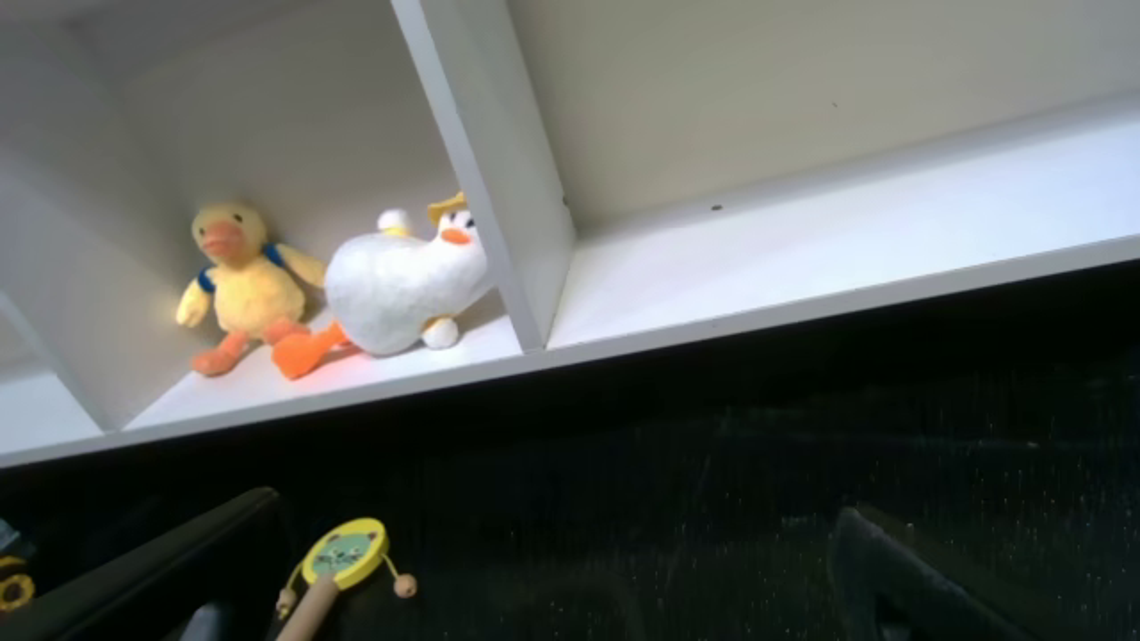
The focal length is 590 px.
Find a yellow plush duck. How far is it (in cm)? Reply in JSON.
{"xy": [252, 287], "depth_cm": 44.5}
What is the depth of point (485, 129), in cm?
30.3
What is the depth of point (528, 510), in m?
0.342
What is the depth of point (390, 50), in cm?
41.3
